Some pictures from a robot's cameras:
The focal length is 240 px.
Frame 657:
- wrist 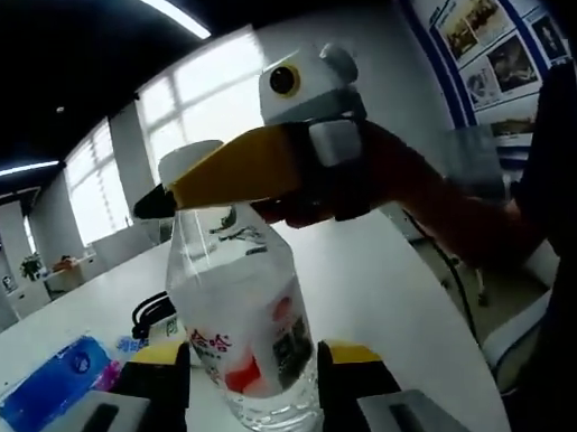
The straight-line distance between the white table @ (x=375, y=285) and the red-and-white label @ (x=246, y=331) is 233 millimeters.
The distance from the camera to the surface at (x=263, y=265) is 94 millimeters.
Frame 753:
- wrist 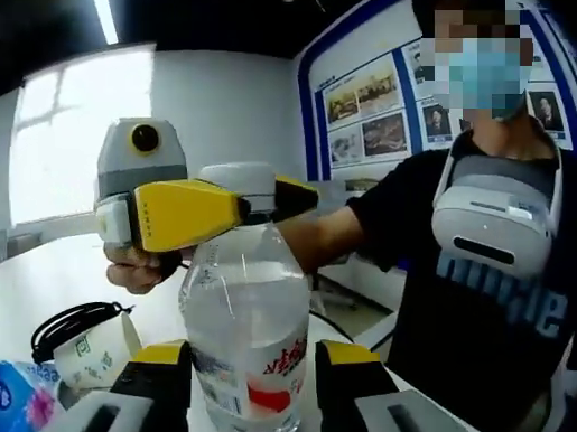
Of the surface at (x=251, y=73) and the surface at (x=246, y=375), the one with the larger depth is the surface at (x=251, y=73).
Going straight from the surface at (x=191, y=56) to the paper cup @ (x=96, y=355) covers 2758 millimeters.
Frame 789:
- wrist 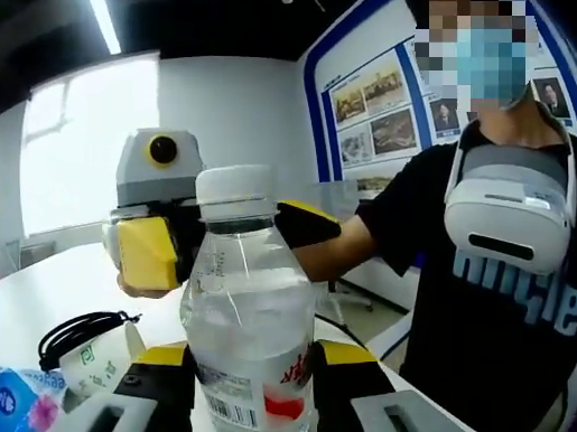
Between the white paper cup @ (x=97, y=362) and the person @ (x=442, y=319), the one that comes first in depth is the white paper cup.
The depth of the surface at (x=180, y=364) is 76 millimeters.
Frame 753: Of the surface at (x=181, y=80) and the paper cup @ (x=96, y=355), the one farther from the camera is the surface at (x=181, y=80).
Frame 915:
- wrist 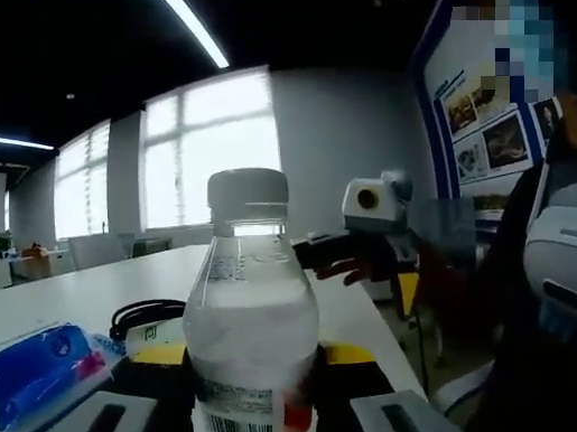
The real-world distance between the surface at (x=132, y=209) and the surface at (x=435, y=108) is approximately 3601 millimeters.
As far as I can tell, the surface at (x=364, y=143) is 2238 millimeters from the camera.
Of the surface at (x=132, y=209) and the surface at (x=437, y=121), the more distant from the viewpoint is the surface at (x=132, y=209).
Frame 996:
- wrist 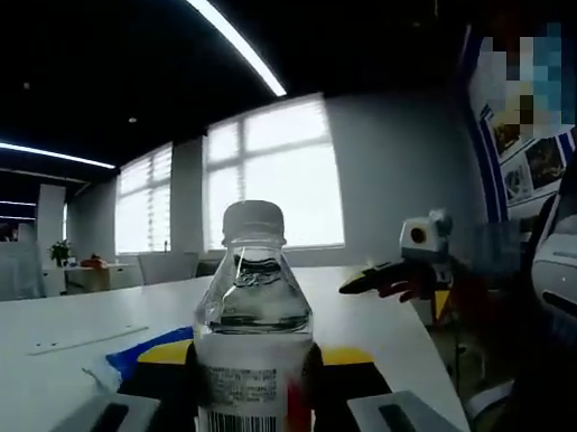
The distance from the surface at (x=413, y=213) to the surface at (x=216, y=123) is 2808 millimeters.
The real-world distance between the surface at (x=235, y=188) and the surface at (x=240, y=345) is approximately 3005 millimeters.
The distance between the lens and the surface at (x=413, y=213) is 2143 millimeters.
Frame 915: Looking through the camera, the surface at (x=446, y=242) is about 1692 millimeters away.
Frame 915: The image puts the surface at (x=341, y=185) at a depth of 2291 millimeters.
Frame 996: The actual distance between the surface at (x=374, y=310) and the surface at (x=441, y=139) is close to 2317 millimeters.
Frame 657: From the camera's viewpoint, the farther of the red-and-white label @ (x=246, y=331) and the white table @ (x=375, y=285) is the white table.
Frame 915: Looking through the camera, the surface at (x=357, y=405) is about 50 millimeters away.
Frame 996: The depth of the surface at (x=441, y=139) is 2036 millimeters.
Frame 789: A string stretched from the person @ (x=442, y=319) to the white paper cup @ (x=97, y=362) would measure 442 millimeters.
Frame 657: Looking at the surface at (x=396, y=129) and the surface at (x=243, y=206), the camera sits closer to the surface at (x=243, y=206).
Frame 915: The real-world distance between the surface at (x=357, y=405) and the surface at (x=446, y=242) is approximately 2121 millimeters.
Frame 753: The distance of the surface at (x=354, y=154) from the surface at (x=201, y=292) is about 1936 millimeters.
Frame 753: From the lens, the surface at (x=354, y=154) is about 1851 millimeters away.
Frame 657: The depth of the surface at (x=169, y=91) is 2386 millimeters.
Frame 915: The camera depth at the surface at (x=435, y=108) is 1753 millimeters.
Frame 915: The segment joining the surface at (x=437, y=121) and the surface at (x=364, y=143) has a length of 807 millimeters.
